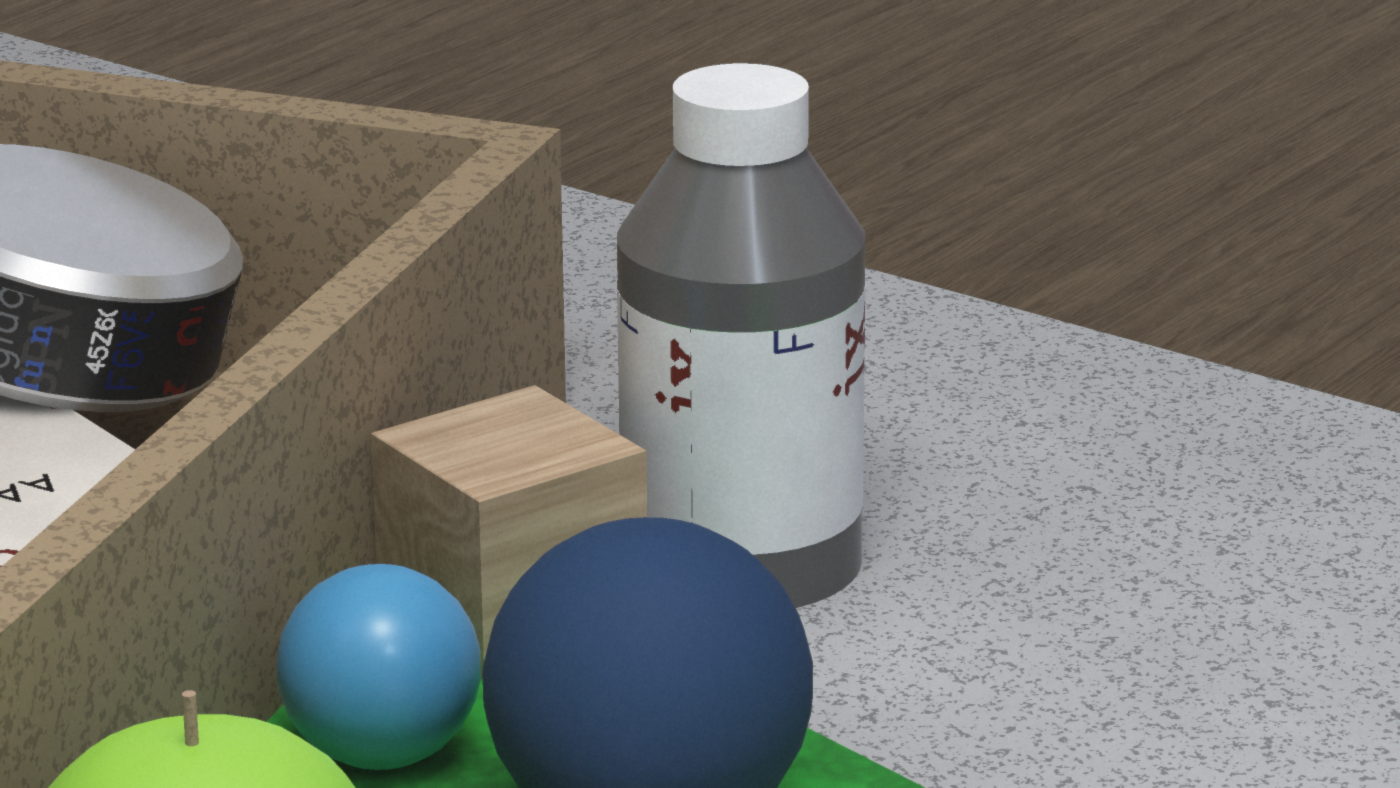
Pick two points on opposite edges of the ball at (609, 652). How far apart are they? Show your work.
Physical span: about 6.4 cm
Endpoints: (486, 652), (810, 652)
Span in pixels = 810 - 486 = 324 px
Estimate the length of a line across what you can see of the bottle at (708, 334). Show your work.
Physical span: about 5.5 cm
Endpoints: (618, 334), (864, 336)
Span in pixels = sqrt((864 - 618)^2 + (336 - 334)^2) = 246 px
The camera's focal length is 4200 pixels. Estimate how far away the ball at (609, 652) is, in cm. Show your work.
Depth = focal length * physical span / span in pixels = 4200 * 6.4 / 324 = 83.0 cm
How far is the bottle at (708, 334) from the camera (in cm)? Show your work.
Depth = focal length * physical span / span in pixels = 4200 * 5.5 / 246 = 93.9 cm
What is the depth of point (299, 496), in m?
0.903
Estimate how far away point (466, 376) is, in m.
0.986
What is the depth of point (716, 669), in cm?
81.6
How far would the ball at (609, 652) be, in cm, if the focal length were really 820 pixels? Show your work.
Depth = focal length * physical span / span in pixels = 820 * 6.4 / 324 = 16.2 cm
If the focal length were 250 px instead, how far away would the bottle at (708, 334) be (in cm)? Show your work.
Depth = focal length * physical span / span in pixels = 250 * 5.5 / 246 = 5.6 cm
